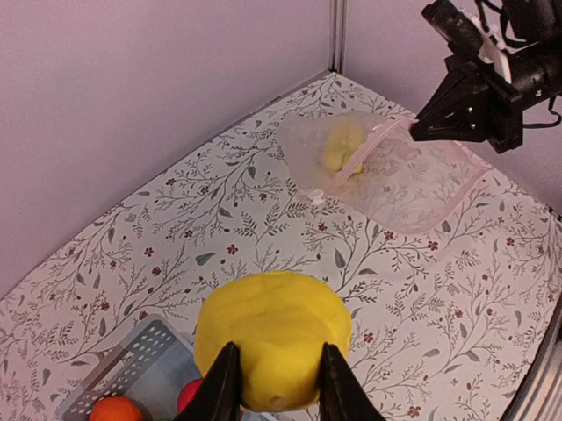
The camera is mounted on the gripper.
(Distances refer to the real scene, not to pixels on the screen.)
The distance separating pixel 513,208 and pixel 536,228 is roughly 0.06 m.
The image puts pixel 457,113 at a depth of 0.25 m.
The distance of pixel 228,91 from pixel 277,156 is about 0.17 m.
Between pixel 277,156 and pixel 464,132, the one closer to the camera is pixel 464,132.
